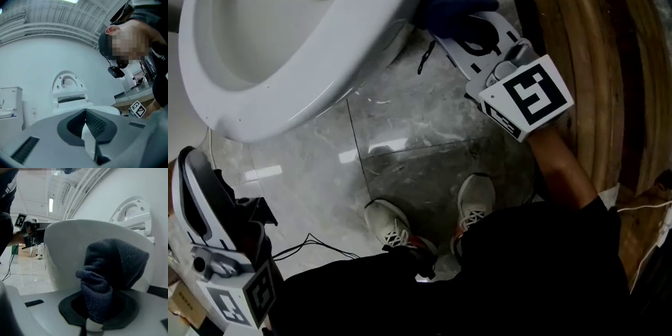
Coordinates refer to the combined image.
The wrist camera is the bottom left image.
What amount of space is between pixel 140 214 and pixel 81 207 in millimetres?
2442

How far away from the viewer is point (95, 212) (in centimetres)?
119.8

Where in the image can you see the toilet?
[63,252]

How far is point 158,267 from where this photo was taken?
0.838 ft

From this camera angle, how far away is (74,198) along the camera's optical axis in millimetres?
2066

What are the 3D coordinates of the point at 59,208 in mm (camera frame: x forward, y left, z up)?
(2805, 1340, 2141)

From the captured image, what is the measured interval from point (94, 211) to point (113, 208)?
56.3cm

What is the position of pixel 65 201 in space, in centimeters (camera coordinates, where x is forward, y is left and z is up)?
(228.0, 88.2, 210.6)

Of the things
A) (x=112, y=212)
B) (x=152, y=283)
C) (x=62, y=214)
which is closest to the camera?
(x=152, y=283)

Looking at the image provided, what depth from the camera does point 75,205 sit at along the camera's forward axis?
2.433 meters

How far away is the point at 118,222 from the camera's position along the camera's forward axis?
1.407 feet

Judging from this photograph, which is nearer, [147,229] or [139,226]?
[147,229]

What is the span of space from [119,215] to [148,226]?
0.354m

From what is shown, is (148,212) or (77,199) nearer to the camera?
(148,212)

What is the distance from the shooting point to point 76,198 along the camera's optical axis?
199.3 cm

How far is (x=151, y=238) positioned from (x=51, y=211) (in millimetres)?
4068

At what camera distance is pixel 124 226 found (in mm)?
379

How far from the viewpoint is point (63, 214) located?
3.265 metres

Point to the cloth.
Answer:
[109, 269]
